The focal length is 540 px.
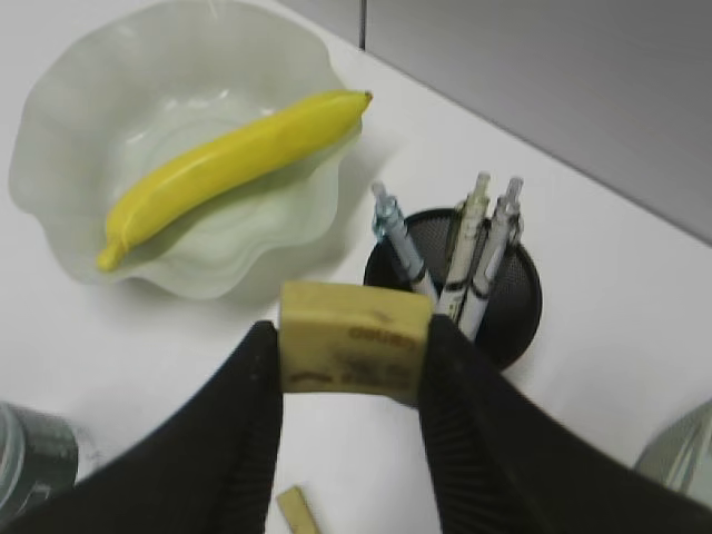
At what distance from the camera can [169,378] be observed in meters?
0.324

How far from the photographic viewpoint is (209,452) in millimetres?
72

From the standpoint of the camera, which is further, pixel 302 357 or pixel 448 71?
pixel 448 71

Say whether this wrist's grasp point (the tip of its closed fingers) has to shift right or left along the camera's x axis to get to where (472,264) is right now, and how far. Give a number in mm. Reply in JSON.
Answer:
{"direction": "right", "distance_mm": 57}

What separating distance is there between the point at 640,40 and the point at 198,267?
0.287 m

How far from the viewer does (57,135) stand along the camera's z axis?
348mm

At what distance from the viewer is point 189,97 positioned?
408 mm

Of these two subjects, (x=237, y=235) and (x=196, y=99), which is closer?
(x=237, y=235)

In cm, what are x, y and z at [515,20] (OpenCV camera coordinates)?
(9.4, -13.5, 33.0)

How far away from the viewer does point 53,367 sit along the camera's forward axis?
1.075ft

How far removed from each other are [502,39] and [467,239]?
161 millimetres

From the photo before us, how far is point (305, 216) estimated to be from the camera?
35.5 cm

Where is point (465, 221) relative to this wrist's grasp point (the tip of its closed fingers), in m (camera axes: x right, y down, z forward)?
(0.051, -0.037, 0.131)

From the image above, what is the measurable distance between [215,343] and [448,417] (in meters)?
0.262

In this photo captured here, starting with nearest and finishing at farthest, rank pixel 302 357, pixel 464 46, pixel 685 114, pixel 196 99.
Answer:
pixel 302 357, pixel 685 114, pixel 464 46, pixel 196 99

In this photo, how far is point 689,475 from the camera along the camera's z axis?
0.763 feet

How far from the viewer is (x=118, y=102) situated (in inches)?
15.02

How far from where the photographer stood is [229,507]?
7.1cm

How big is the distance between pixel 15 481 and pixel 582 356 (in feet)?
0.985

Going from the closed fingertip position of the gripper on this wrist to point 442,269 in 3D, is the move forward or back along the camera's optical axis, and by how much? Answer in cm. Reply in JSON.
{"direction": "forward", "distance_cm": 16.7}

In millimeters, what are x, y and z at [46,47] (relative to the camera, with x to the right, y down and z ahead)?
(-245, -157, 433)

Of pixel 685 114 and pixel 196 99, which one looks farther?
pixel 196 99

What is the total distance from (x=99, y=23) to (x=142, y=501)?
0.472m

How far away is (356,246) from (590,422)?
0.571 feet

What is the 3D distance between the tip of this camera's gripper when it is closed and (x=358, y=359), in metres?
0.007

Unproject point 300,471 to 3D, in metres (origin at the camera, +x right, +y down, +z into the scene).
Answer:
(-0.032, 0.125, 0.305)

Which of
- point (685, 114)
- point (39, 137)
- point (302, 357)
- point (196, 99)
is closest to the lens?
point (302, 357)
